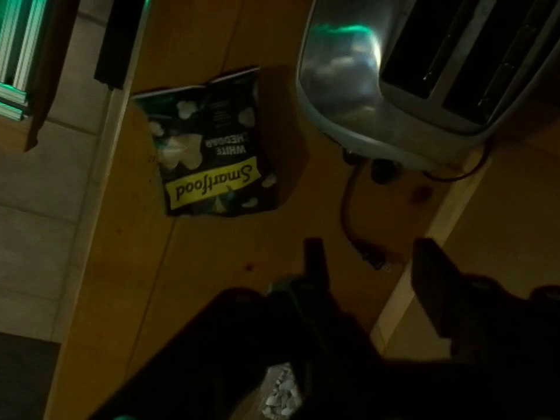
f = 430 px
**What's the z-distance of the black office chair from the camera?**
I can't answer that: there isn't a black office chair in the photo.

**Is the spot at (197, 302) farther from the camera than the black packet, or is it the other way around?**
the spot at (197, 302)

